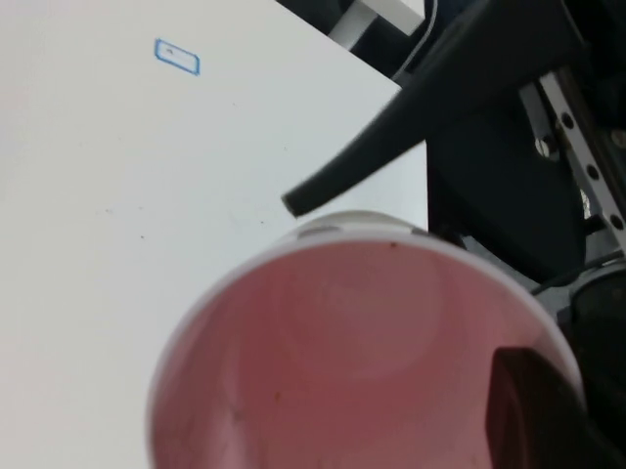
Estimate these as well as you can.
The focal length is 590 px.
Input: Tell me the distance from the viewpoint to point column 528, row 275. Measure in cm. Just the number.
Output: 141.3
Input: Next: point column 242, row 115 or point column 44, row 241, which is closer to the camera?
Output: point column 44, row 241
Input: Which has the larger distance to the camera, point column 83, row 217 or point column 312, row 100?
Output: point column 312, row 100
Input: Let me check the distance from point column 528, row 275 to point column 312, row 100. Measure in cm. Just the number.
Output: 99.7
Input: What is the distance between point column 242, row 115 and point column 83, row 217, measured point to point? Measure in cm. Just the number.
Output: 18.7
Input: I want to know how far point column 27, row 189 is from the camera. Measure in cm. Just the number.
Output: 35.2
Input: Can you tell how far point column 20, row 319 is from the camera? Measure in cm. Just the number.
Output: 30.7
